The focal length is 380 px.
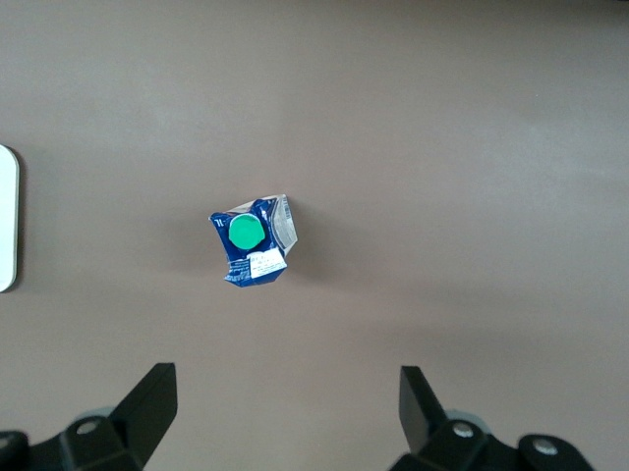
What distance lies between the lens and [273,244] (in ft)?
1.20

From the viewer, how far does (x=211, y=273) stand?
56.5 cm

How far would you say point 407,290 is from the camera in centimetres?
56.8

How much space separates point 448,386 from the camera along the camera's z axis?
588 millimetres

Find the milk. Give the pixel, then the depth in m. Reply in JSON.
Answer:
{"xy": [253, 242], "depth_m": 0.362}

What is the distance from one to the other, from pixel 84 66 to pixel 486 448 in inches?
25.02

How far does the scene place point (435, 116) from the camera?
53.4 centimetres

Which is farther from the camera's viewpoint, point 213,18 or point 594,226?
point 594,226

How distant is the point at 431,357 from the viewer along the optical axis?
582mm

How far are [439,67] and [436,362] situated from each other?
434 mm

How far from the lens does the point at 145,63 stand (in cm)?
52.4

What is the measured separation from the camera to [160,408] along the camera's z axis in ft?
0.44

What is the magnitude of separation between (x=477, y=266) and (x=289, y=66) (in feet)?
1.30

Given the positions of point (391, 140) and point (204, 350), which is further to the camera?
point (204, 350)

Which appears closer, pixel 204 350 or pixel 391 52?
pixel 391 52

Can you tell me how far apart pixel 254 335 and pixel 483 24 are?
1.811 feet

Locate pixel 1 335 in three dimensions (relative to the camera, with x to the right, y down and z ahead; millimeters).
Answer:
(-483, 150, 577)

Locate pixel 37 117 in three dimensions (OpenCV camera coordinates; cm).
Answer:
(-39.5, -17.0, 53.3)
